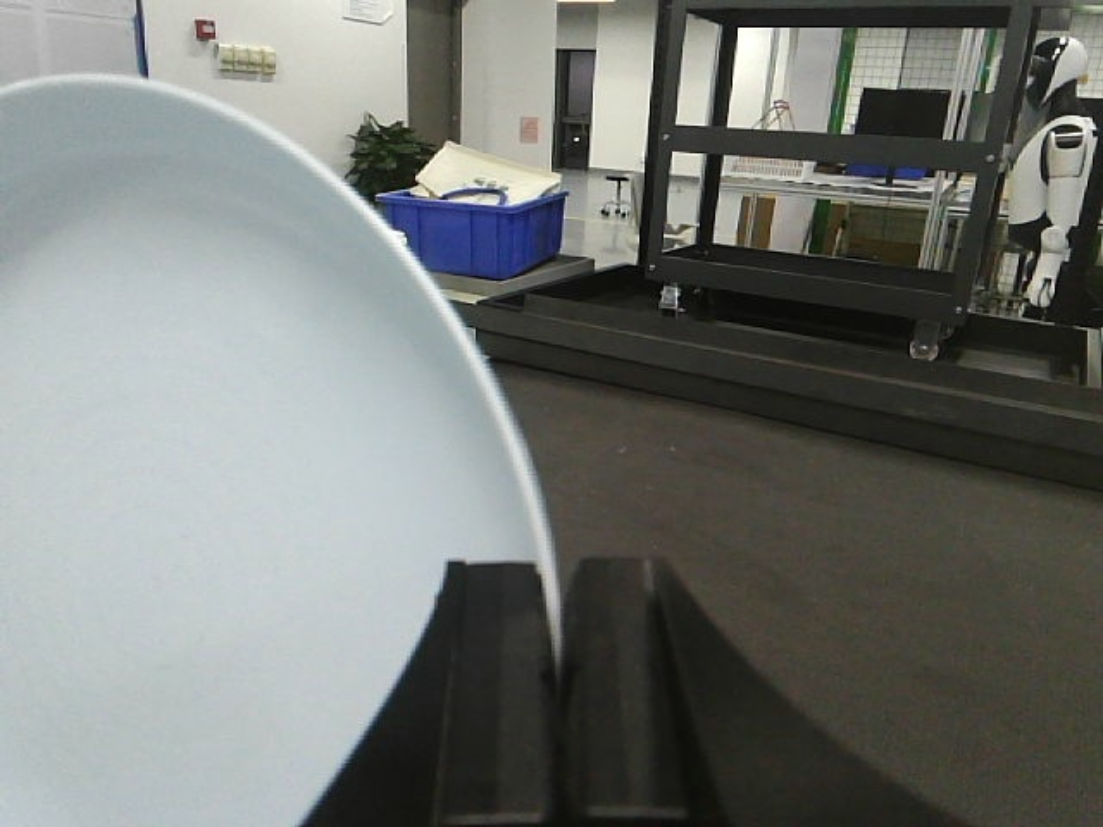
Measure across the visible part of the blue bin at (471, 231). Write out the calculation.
Real size ≈ 15.7 cm
Edge pixels: (470, 274), (472, 203)
Size in pixels = √((472 − 470)² + (274 − 203)²) = 71 px
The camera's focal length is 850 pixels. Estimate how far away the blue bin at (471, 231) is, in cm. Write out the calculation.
Distance = focal length × real size ÷ size in pixels = 850 × 15.7 ÷ 71 = 188.0 cm
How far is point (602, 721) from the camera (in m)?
0.084
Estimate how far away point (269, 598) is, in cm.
15.4
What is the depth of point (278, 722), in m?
0.152
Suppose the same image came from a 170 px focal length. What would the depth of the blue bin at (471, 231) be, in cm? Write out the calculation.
Distance = focal length × real size ÷ size in pixels = 170 × 15.7 ÷ 71 = 37.6 cm
